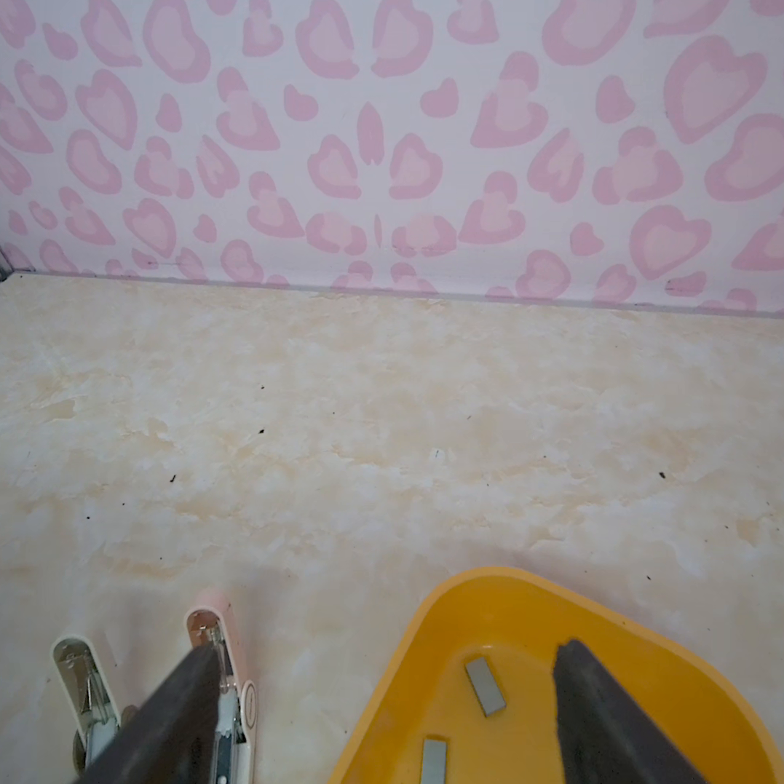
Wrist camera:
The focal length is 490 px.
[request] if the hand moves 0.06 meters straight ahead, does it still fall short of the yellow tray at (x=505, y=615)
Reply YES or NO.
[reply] YES
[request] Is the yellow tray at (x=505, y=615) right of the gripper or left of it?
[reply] Right, I think.
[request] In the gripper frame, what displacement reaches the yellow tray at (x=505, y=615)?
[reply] Shift 0.073 meters right, 0.146 meters down and 0.133 meters forward.
